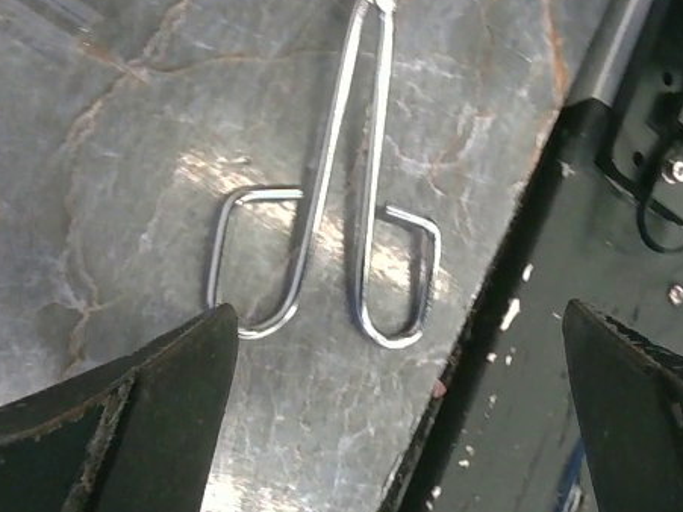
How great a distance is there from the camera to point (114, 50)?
17.6cm

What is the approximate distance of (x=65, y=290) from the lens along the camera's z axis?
0.174m

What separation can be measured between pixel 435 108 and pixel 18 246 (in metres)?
0.138

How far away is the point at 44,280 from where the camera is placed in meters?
0.172

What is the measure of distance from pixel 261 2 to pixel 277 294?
0.093 m

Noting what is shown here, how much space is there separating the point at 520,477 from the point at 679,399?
162 mm

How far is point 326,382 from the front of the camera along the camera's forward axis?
202 millimetres

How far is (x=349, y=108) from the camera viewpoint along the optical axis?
0.202 m

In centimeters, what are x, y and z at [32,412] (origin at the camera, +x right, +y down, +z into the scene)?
(-4.3, 2.2, 8.9)

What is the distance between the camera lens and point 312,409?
20.0 cm

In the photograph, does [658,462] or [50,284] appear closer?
[658,462]

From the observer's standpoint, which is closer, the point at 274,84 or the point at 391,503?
the point at 274,84

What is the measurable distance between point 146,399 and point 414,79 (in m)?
0.150

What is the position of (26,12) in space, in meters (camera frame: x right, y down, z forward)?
(-0.085, -0.066, 0.168)

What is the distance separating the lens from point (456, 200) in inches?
8.56

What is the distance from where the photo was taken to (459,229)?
0.716 feet

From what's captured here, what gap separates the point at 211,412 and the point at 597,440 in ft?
0.272

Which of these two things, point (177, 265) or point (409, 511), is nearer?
point (177, 265)

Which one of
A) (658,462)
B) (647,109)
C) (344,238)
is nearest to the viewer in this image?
(658,462)

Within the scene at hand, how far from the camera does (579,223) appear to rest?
236 mm

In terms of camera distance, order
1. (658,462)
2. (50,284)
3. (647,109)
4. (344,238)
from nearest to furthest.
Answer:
(658,462) < (50,284) < (344,238) < (647,109)

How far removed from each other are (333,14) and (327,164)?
5.1cm

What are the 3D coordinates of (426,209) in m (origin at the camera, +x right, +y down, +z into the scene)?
(0.031, -0.017, 0.213)
